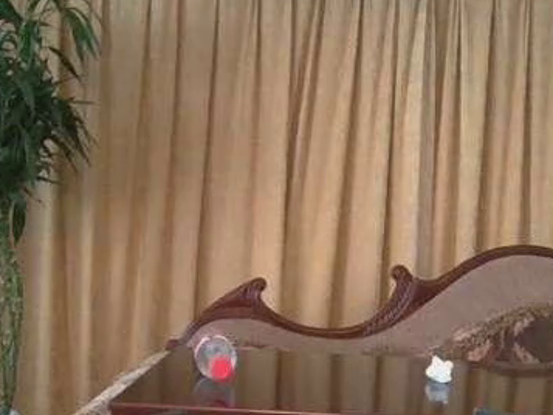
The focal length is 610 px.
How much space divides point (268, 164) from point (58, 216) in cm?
101.9

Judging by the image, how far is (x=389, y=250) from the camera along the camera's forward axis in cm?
289.0

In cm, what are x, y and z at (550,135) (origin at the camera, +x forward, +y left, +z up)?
(294.6, -132.9, 34.7)

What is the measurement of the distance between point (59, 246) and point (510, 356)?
6.752 ft

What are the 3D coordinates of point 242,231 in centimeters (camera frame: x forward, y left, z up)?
(292.5, 15.9, -11.9)

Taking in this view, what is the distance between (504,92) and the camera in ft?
9.77

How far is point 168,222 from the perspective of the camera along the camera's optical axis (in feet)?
9.61

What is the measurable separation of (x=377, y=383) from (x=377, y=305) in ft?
6.35

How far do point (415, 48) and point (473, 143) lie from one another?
0.52 meters

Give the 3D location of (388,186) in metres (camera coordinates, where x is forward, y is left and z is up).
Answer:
(2.921, -0.535, 0.096)

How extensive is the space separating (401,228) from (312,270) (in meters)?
0.47

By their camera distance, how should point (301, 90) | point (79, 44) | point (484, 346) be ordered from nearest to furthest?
point (484, 346), point (79, 44), point (301, 90)

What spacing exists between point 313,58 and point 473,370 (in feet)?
7.14

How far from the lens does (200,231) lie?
9.593 feet

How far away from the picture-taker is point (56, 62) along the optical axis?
2971 millimetres

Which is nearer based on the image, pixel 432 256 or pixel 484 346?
pixel 484 346

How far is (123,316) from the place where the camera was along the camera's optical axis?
2.90 metres

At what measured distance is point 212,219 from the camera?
2.93 m

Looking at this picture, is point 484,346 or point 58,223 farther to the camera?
point 58,223

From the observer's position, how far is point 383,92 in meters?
2.94

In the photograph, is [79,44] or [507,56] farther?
[507,56]

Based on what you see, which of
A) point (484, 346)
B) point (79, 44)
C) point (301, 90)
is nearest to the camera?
point (484, 346)

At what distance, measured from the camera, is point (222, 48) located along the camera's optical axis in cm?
298.3
